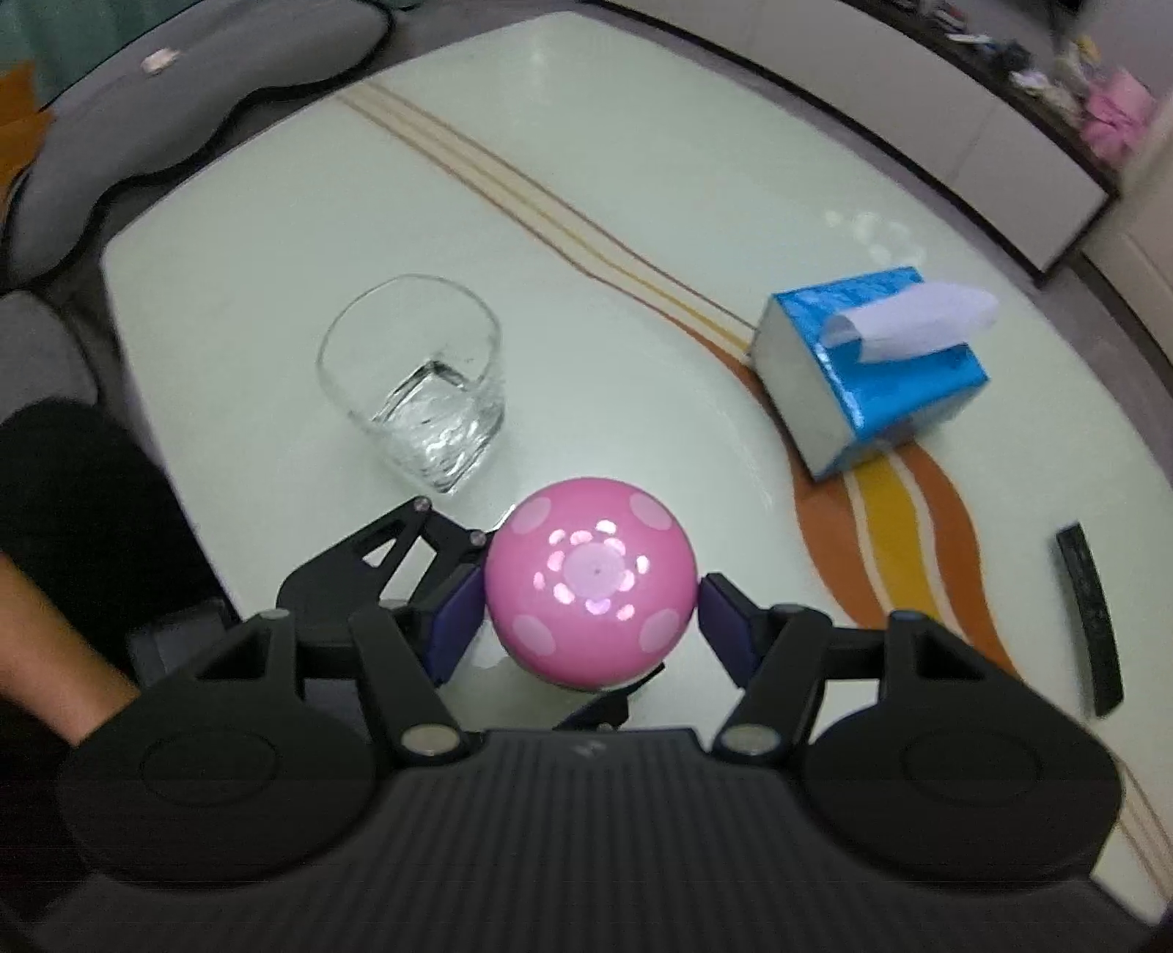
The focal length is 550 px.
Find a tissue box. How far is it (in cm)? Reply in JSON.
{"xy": [844, 411], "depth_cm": 25.9}
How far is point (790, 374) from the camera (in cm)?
29.7
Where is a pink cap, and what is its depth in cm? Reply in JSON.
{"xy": [592, 567], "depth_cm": 12.7}
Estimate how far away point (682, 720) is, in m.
0.258
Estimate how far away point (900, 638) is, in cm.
7.5
